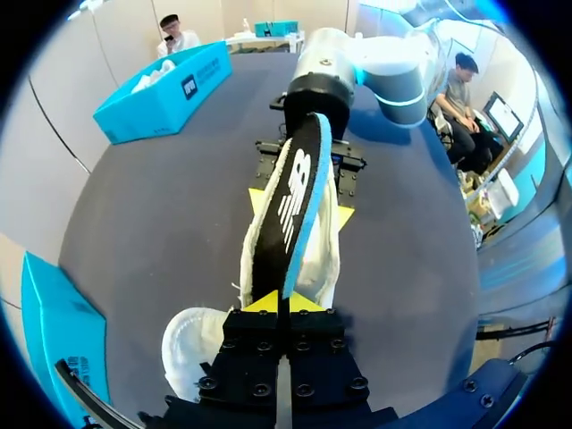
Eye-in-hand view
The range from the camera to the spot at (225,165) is thirty centimetres.
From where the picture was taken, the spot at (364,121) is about thirty-five centimetres away.
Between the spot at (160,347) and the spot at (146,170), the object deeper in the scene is the spot at (146,170).
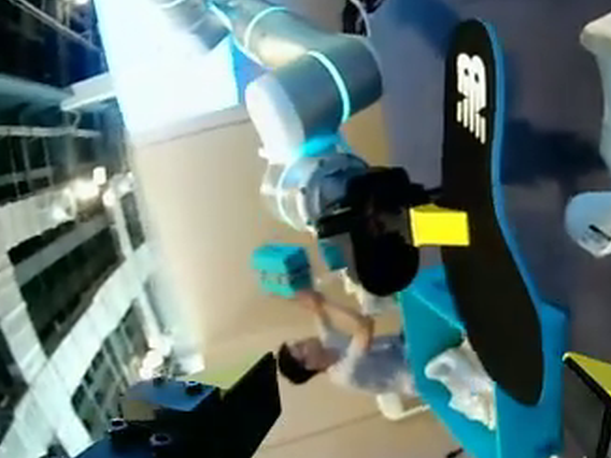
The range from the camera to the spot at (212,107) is two hundred five centimetres.
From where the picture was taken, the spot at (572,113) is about thirty-eight centimetres away.
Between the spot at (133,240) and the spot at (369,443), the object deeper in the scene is the spot at (133,240).
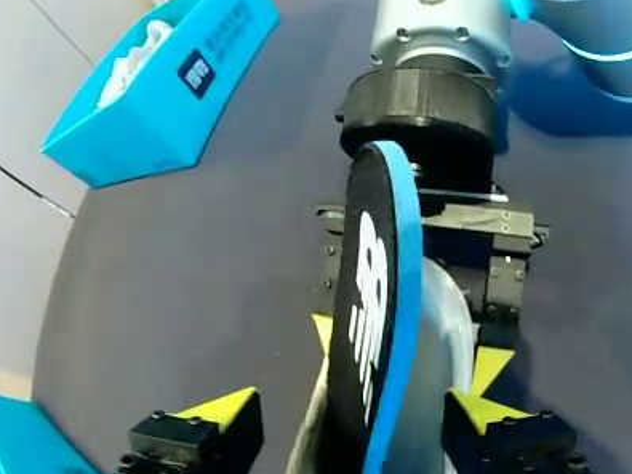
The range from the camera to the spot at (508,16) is sixteen centimetres.
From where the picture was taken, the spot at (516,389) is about eighteen centimetres away.
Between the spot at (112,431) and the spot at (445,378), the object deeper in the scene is the spot at (112,431).
